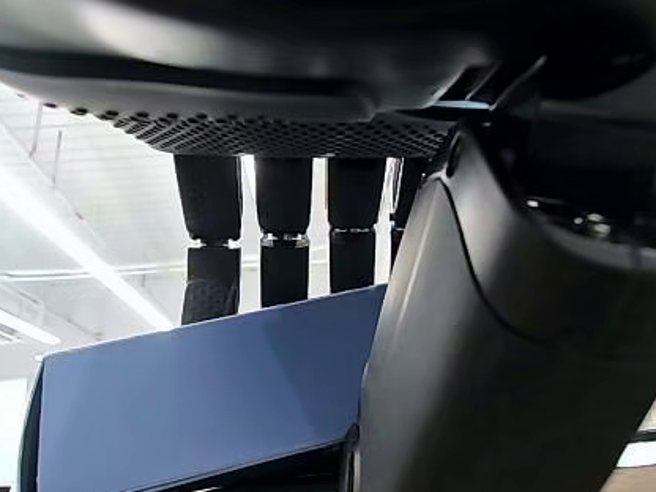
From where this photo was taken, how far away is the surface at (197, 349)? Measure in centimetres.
11
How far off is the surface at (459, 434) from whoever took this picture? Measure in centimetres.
6
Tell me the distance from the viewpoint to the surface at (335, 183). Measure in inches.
5
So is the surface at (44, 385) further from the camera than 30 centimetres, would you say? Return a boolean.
False
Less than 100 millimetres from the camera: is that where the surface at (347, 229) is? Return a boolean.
False
